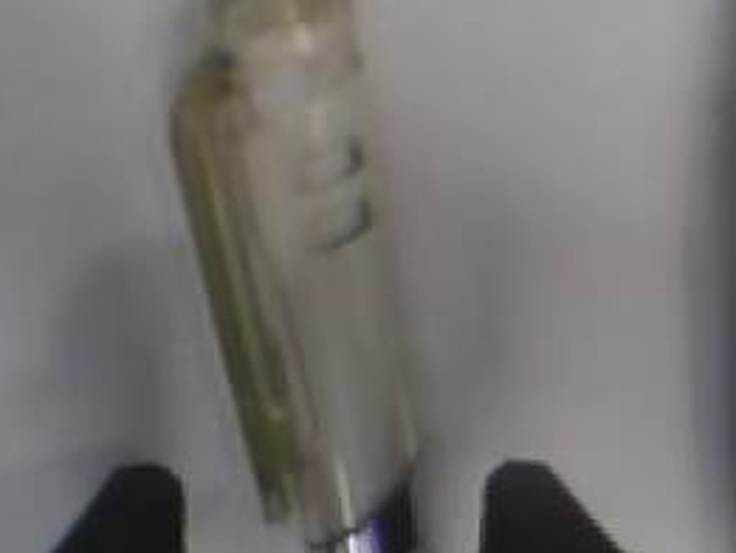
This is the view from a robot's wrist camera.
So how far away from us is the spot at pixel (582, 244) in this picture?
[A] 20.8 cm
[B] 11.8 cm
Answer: [B] 11.8 cm
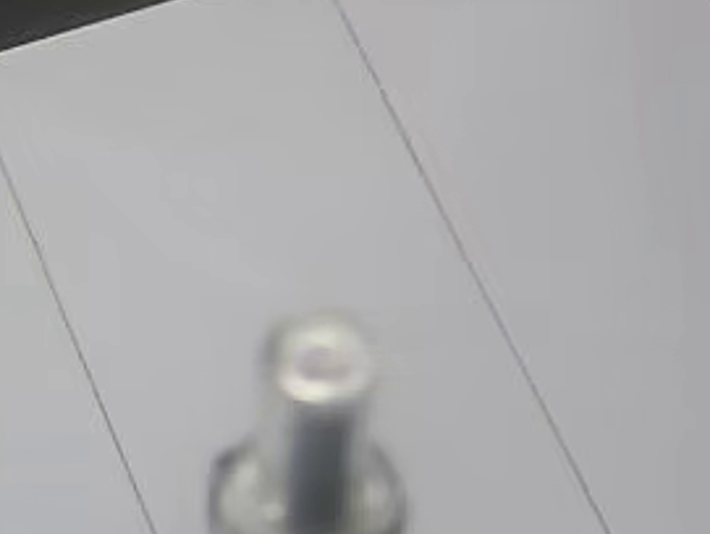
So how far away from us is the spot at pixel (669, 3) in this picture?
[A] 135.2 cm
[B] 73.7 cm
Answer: [A] 135.2 cm
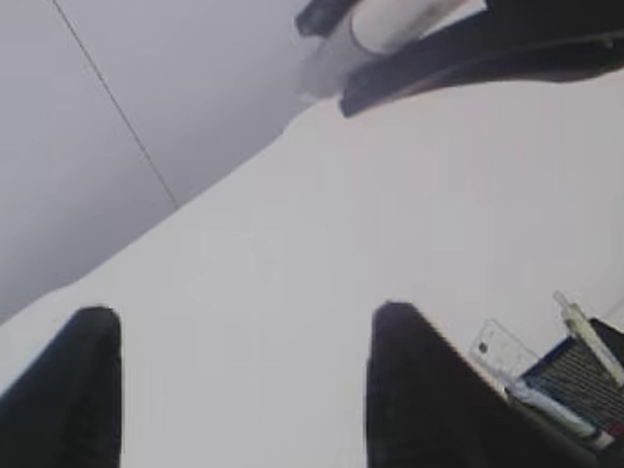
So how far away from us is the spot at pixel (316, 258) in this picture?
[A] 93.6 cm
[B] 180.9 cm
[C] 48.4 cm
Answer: [A] 93.6 cm
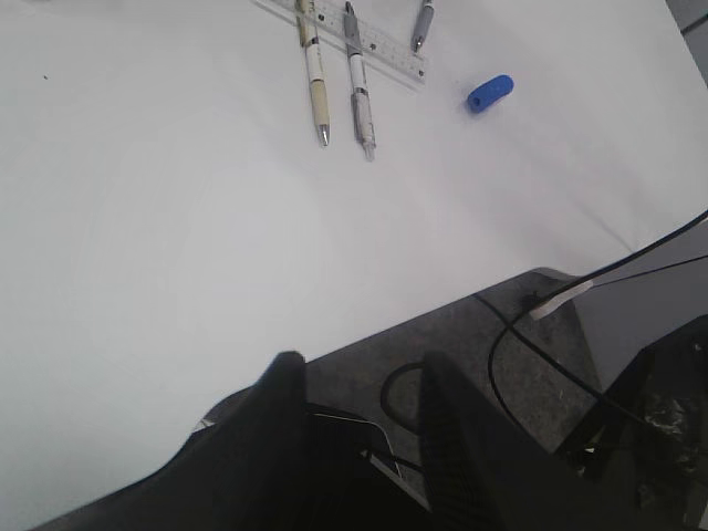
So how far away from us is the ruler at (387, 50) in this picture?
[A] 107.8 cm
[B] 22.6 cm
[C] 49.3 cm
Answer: [C] 49.3 cm
